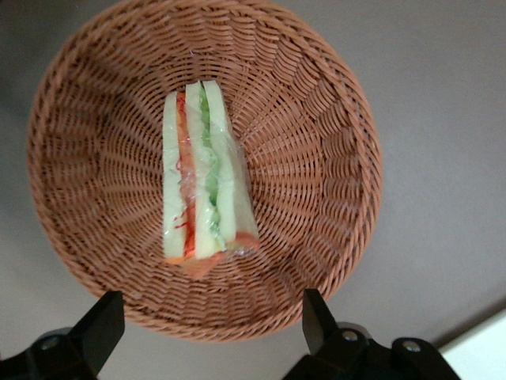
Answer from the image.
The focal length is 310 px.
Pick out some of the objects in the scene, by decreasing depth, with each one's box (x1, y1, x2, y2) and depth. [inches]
1. brown wicker basket: [28, 0, 381, 341]; 10.8 in
2. wrapped sandwich: [163, 81, 259, 278]; 7.2 in

